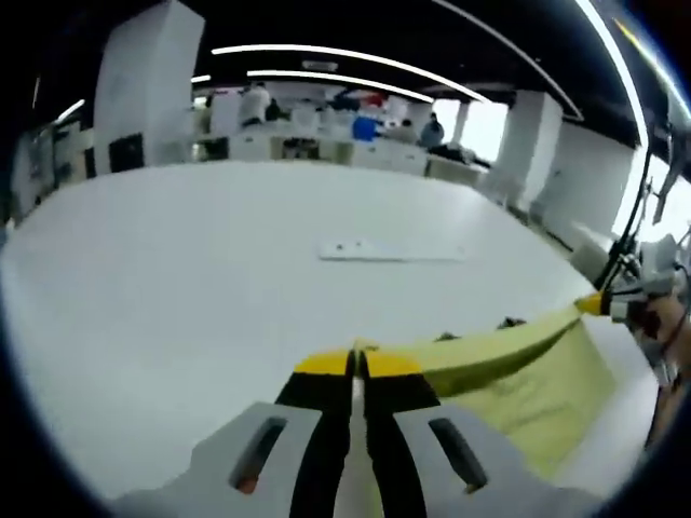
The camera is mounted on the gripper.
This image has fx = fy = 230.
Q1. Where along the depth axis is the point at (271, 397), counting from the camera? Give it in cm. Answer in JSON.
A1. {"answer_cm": 13.9}

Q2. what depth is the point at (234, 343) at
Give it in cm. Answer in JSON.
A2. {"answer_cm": 17.1}

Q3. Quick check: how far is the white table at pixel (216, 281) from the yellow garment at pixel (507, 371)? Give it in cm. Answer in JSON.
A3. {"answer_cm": 31.8}

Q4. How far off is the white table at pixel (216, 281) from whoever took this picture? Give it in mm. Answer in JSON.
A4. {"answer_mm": 229}

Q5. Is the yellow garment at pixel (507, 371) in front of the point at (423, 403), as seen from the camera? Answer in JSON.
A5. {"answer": false}

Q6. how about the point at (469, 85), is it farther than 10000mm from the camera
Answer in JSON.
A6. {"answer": false}

